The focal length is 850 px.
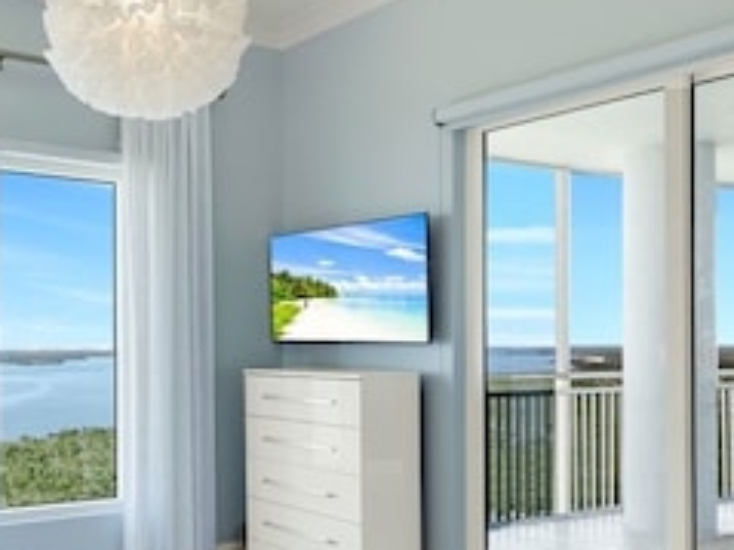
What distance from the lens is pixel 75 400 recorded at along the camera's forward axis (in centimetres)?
426

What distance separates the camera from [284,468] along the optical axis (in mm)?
4304

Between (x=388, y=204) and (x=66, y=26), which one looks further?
(x=388, y=204)

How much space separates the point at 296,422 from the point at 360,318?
2.04 feet

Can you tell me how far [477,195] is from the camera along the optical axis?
4.29 meters

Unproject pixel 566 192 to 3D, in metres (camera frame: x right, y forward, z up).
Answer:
(0.83, 4.26, 0.35)

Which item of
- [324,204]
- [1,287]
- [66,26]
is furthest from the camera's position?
[324,204]

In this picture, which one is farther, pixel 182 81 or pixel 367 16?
pixel 367 16

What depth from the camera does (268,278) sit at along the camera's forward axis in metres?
4.96

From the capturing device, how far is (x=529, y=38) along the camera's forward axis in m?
3.98

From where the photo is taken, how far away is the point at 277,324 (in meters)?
4.82

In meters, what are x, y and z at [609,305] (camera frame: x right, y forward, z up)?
(0.97, 4.07, -0.15)

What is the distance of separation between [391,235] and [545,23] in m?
1.10

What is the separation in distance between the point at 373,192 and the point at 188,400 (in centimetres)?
143

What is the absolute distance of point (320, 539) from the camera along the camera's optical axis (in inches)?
161

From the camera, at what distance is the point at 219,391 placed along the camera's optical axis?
4694 mm

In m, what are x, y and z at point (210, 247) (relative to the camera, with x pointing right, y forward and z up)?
(-0.85, 4.57, 0.15)

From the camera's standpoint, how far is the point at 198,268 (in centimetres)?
451

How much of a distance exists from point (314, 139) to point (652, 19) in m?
1.80

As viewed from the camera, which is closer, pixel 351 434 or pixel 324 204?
pixel 351 434

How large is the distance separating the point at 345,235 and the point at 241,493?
1.55 m

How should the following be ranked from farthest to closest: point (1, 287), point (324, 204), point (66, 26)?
point (324, 204) > point (1, 287) > point (66, 26)

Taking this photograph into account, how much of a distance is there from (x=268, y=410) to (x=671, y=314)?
1.85 m
